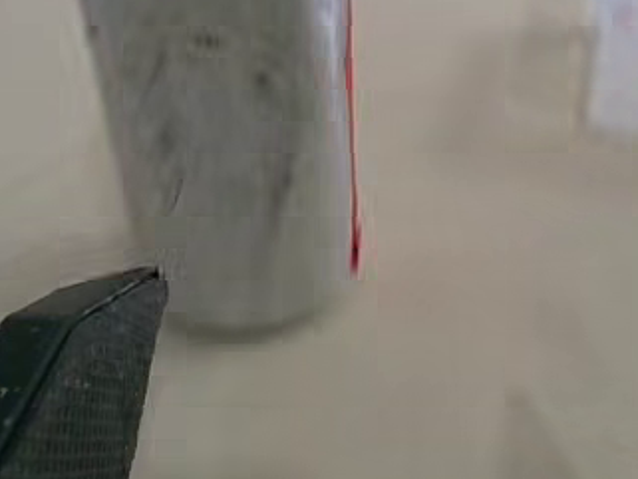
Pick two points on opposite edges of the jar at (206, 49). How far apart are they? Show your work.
Real size ≈ 5.1 cm
Endpoints: (93, 53), (353, 46)
Size in pixels = √((353 - 93)² + (53 - 46)²) = 260 px
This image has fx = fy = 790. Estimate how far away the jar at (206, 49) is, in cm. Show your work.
Depth = focal length × real size / size in pixels = 790 × 5.1 / 260 = 15.5 cm
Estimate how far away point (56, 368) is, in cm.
7.0
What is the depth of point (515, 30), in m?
0.310
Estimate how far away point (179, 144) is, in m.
0.154
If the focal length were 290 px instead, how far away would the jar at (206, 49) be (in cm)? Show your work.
Depth = focal length × real size / size in pixels = 290 × 5.1 / 260 = 5.7 cm
